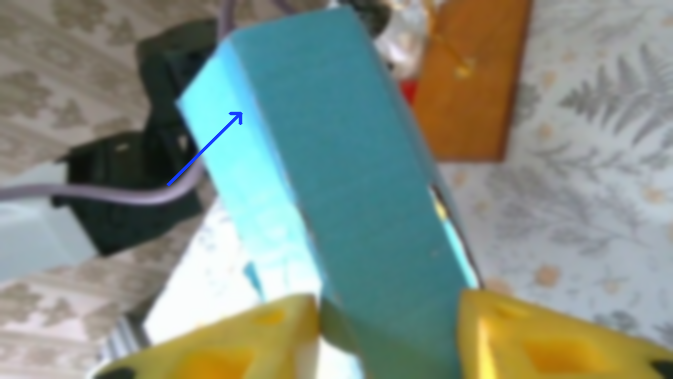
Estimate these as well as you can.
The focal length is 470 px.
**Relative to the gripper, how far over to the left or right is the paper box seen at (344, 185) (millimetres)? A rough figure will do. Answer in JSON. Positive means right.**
{"right_mm": -9}

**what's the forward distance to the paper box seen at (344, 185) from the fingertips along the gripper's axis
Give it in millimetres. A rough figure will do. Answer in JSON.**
{"estimate_mm": 10}

